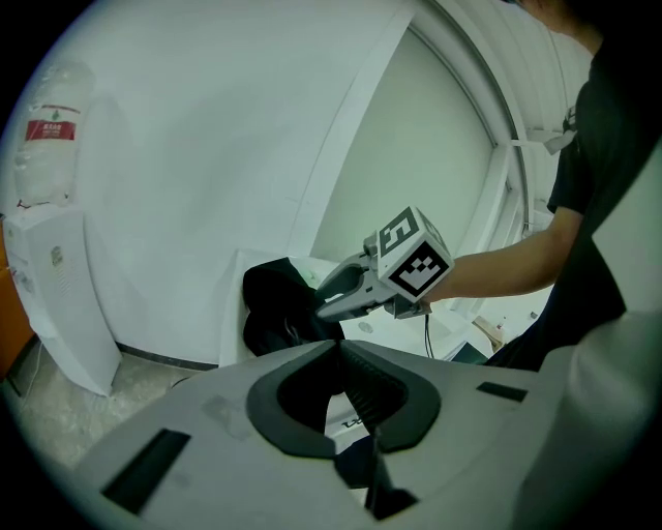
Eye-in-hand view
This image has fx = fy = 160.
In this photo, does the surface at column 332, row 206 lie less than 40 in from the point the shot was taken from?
yes
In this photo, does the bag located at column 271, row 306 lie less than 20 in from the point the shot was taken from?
yes
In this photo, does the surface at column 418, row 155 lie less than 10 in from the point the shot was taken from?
no
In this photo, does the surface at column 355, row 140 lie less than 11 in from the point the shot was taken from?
no
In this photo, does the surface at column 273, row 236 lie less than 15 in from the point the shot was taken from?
no
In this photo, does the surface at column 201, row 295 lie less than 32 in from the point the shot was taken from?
yes
